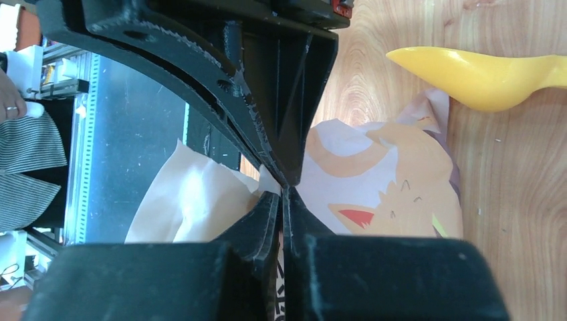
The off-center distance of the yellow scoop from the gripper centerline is 0.167 meters to the right.
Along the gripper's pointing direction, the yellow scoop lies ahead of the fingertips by 0.102 meters.
